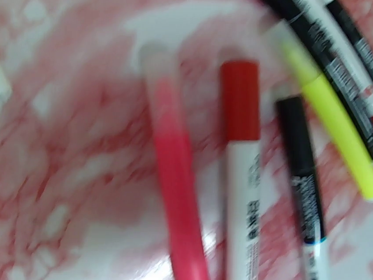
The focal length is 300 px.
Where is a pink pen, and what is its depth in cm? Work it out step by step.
Location: (179, 196)
Opposite edges: (160, 185), (195, 179)
Size in the image = sqrt((195 - 160)**2 + (185 - 179)**2) = 36 px
Actual size ~ 1.5 cm
Depth = focal length * actual size / size in the image = 300 * 1.5 / 36 = 12.5 cm
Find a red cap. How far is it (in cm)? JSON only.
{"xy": [239, 100], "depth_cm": 13.2}
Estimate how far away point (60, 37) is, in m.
0.116
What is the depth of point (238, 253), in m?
0.135
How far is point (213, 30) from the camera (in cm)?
13.8
